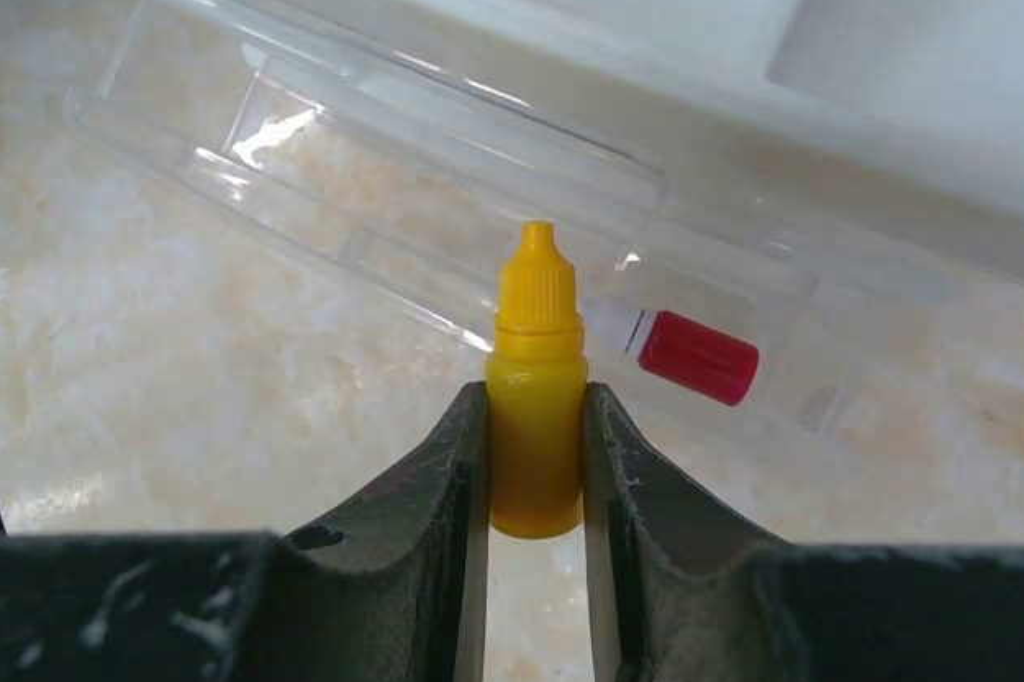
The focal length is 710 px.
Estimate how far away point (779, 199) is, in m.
0.116
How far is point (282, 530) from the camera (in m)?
0.321
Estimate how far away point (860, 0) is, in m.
0.097
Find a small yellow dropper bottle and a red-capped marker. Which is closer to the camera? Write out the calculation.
Small yellow dropper bottle: pixel (533, 369), depth ≈ 13.1 cm
Red-capped marker: pixel (684, 350), depth ≈ 21.8 cm
Compare the depths: 13.1 < 21.8
Closer: small yellow dropper bottle
